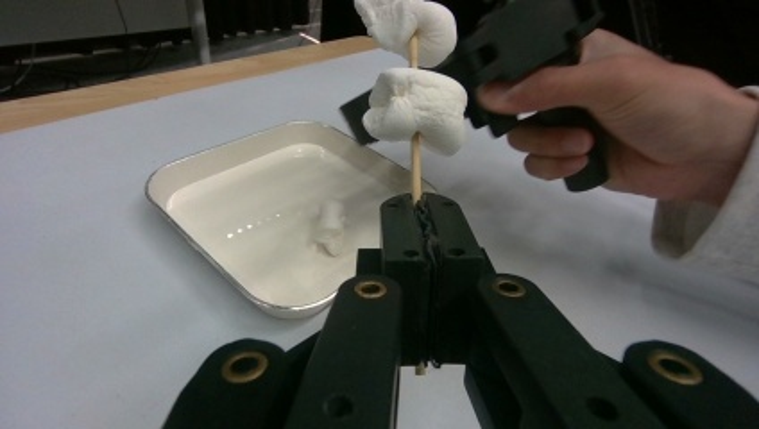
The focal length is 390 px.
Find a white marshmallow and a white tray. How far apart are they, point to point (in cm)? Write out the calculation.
White marshmallow: pixel (417, 99), depth ≈ 12.3 cm
White tray: pixel (240, 193), depth ≈ 26.6 cm
Gap across the image ≈ 10.9 cm
Depth gap = 26.6 - 12.3 = 14.3 cm
Straight-line distance = √(gap across the image² + depth gap²) = √(10.9² + 14.3²) = 18.0 cm
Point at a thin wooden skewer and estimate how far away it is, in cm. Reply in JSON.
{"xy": [414, 40], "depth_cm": 14.4}
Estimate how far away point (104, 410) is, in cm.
15.6
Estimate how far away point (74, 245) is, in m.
0.215
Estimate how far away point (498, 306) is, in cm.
6.9
